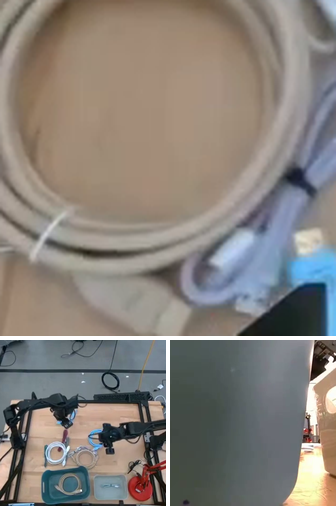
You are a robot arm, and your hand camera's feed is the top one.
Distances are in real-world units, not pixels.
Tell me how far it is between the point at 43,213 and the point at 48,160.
Approximately 2.9 centimetres.

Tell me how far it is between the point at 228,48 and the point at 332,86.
Approximately 4.5 centimetres.

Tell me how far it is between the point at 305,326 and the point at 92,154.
Approximately 19.5 centimetres.

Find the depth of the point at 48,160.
Approximately 27.4 centimetres.

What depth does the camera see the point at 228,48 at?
Approximately 27.6 centimetres.

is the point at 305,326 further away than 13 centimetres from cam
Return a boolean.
False

